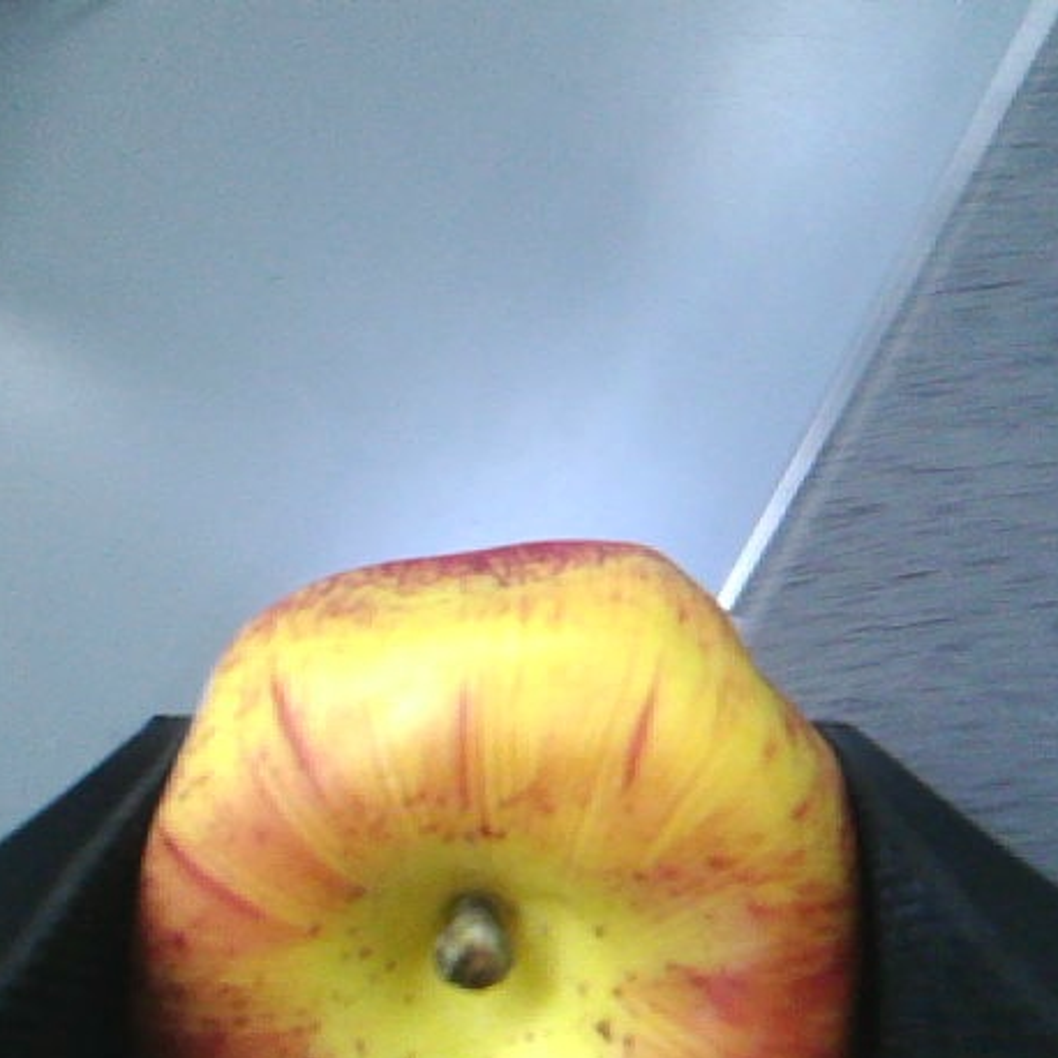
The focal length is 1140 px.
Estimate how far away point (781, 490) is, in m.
0.282
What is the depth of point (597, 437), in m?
1.047
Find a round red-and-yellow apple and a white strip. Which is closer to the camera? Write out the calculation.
Round red-and-yellow apple: at (502, 842), depth ≈ 8.8 cm
White strip: at (811, 444), depth ≈ 28.3 cm
Compare the depths: 8.8 < 28.3
Answer: round red-and-yellow apple
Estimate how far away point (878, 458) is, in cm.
27.8
